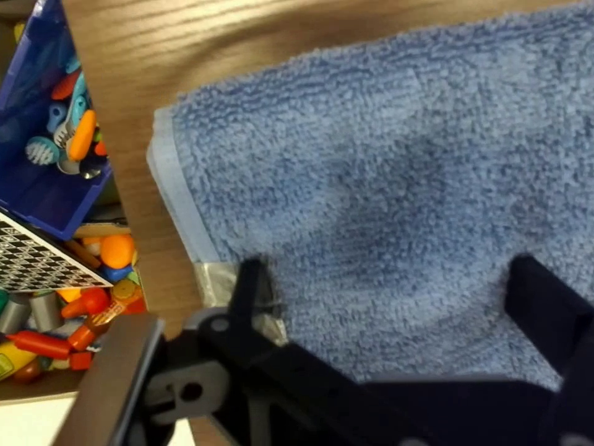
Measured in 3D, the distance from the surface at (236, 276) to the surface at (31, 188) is 53.9 centimeters.
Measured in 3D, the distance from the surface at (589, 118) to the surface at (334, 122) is 7.6 centimeters.
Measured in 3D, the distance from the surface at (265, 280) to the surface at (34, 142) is 56.1 centimeters.
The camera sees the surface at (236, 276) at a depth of 15.6 centimeters.
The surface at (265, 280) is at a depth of 15.3 centimeters.
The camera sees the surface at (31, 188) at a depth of 58.9 centimeters.
